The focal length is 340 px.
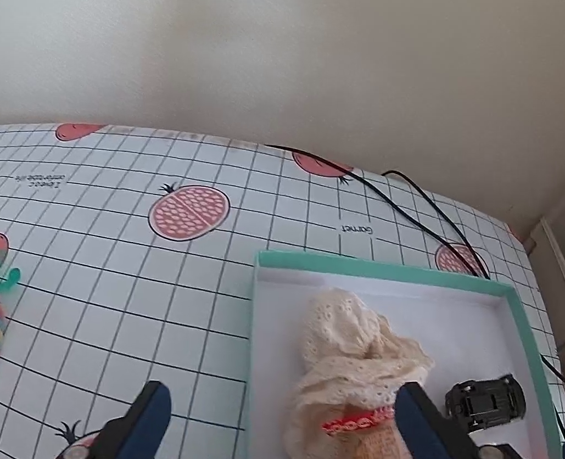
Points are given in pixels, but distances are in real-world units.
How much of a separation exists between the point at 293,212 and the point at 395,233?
0.10 metres

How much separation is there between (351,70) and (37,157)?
36.6 cm

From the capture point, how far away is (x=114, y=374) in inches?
6.69

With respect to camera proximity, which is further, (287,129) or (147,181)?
(287,129)

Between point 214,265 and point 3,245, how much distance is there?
192 mm

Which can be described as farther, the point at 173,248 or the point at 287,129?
the point at 287,129

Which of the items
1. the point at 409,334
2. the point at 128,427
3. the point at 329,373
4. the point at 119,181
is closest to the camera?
the point at 128,427

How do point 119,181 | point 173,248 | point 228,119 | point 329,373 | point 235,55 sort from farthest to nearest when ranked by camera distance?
point 228,119
point 235,55
point 119,181
point 173,248
point 329,373

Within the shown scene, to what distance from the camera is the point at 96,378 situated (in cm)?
16.6

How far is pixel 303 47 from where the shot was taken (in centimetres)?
34.8

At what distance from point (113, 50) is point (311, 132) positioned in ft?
0.93

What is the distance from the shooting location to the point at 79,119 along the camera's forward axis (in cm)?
42.0

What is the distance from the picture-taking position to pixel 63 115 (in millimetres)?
414

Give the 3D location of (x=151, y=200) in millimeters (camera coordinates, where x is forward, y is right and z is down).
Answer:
(279, -113, -29)

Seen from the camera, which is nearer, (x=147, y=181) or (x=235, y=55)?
(x=147, y=181)

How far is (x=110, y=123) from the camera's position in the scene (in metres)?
0.43

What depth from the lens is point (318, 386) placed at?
0.15 meters

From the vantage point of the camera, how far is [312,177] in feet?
1.12

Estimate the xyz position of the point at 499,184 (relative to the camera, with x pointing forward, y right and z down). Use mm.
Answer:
(412, 308, -80)

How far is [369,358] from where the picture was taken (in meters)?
0.17

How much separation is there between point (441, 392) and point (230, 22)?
413mm

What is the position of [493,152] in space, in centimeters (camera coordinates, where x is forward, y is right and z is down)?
(38.5, 28.0, -11.7)

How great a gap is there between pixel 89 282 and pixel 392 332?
21.4 cm
